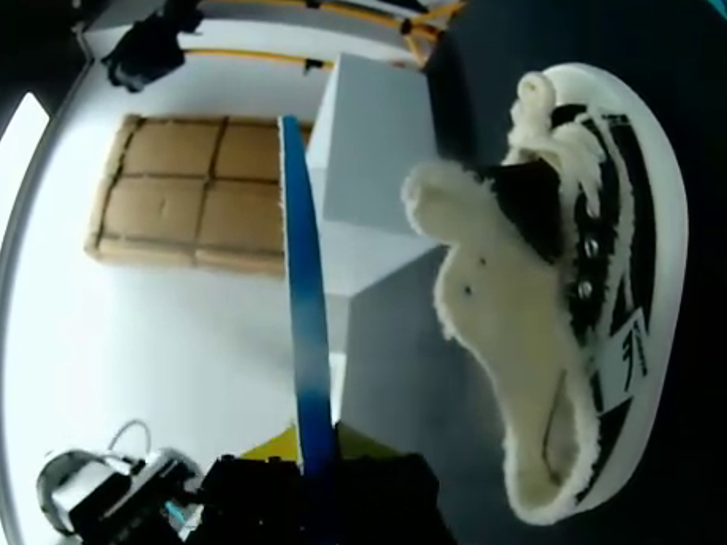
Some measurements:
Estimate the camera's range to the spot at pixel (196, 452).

roughly 1239 millimetres

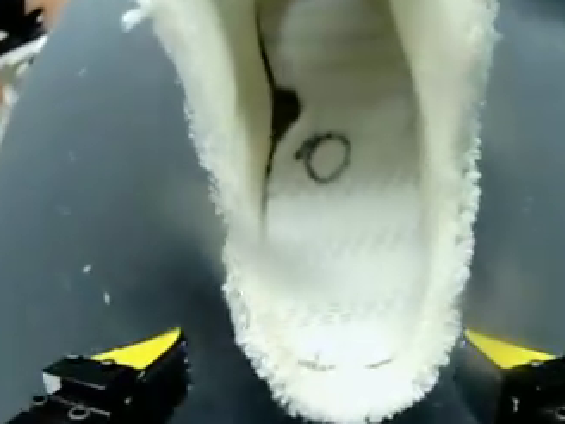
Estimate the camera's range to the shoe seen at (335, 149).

roughly 149 millimetres

